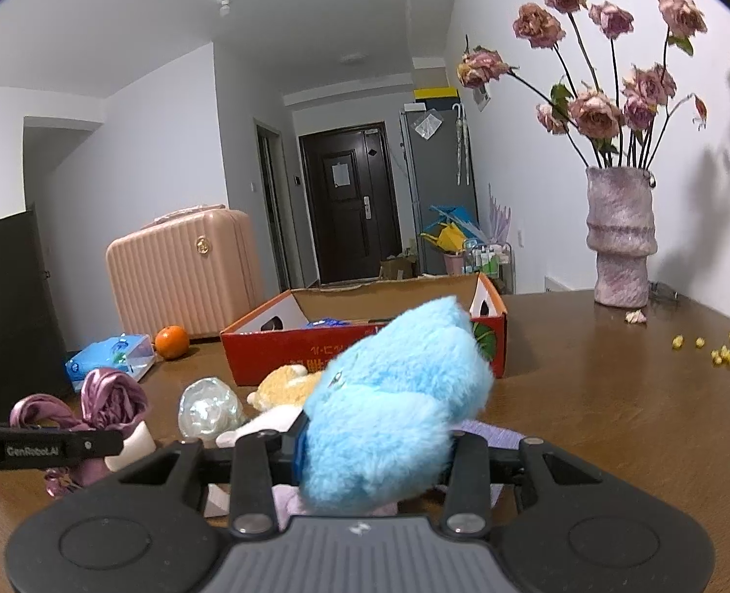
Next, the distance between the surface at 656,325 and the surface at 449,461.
The 3D distance between the surface at 656,325 and the surface at 449,461 comes to 21.4 inches.
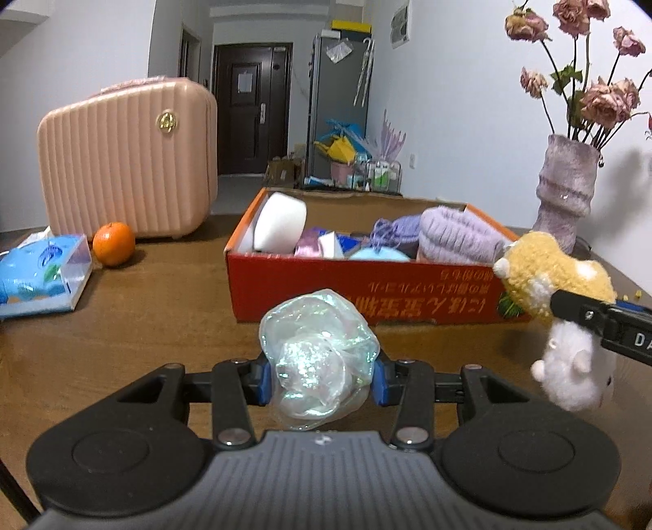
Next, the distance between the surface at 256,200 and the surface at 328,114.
The 3D distance between the surface at 256,200 and the surface at 328,114 comes to 106.7 inches.
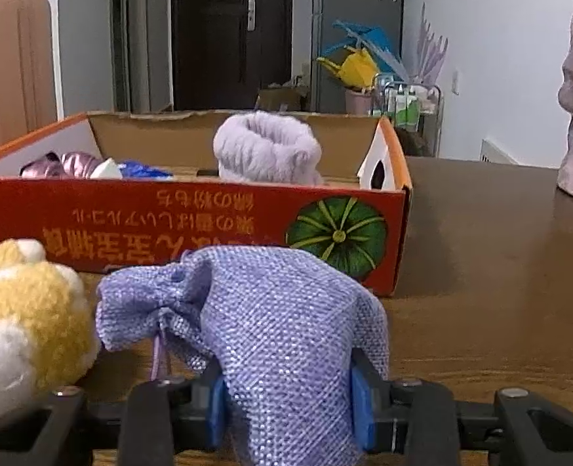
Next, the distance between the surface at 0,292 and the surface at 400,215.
The 3D distance between the surface at 0,292 and the surface at 400,215 comes to 8.5 inches.
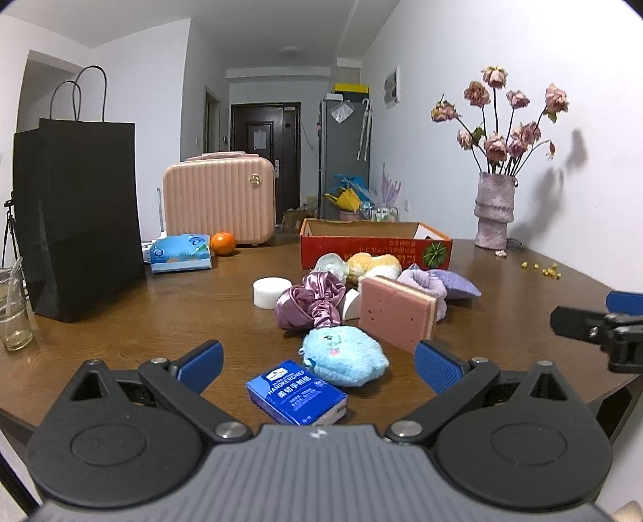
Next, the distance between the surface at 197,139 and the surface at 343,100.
The 3D distance between the surface at 197,139 and the surface at 343,100 comes to 69.3 inches.
